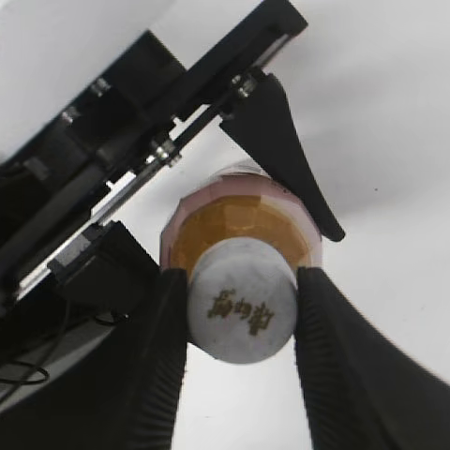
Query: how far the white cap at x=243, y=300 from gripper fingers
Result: 0.7 cm.
